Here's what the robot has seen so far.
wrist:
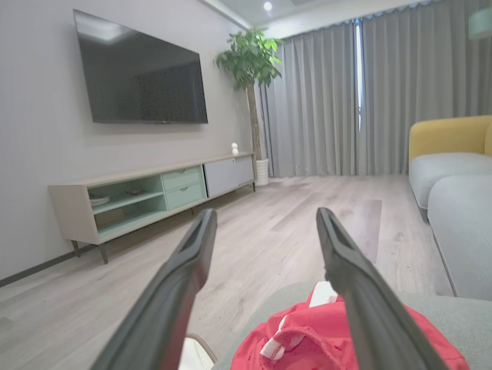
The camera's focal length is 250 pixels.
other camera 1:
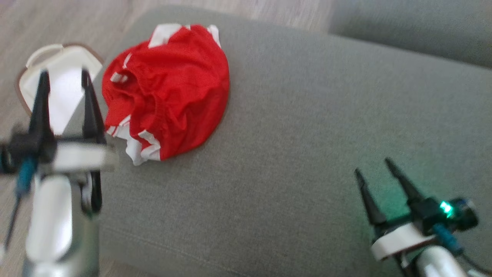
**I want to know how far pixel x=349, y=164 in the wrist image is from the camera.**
approximately 11.6 feet

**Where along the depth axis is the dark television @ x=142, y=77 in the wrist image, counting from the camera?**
approximately 6.9 feet

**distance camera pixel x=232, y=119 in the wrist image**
approximately 11.0 feet

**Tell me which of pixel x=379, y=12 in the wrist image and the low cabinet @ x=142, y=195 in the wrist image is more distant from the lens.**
pixel x=379, y=12 in the wrist image

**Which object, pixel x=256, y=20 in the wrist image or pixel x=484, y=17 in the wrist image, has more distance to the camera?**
pixel x=256, y=20 in the wrist image

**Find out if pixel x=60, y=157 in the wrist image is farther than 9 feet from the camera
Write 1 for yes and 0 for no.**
0

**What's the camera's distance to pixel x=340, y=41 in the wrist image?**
approximately 10.9 feet

